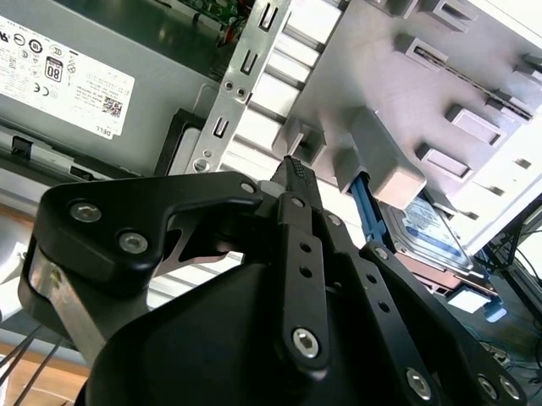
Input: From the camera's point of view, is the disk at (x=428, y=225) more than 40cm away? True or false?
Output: False.
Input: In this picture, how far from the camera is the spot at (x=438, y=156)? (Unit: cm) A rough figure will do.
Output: 35
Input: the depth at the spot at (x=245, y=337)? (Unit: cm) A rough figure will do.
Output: 7
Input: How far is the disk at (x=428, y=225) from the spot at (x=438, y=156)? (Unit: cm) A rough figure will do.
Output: 9
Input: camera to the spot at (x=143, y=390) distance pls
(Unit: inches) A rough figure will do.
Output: 2
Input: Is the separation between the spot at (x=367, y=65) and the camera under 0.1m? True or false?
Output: False.
